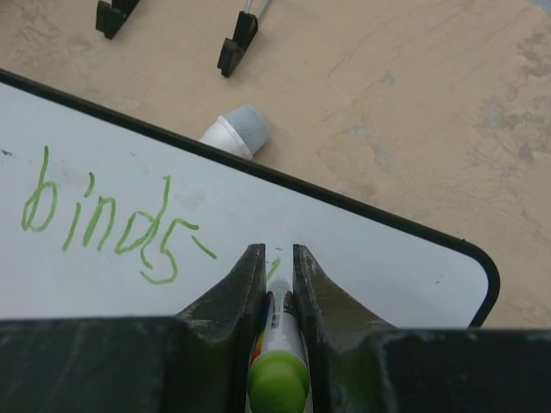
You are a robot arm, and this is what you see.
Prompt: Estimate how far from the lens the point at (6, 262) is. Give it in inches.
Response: 8.8

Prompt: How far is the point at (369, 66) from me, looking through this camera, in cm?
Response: 41.4

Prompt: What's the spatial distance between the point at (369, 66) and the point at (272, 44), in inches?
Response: 4.3

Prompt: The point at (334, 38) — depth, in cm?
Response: 42.7

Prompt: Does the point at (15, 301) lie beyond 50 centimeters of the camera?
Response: no

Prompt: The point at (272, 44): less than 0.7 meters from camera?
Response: yes

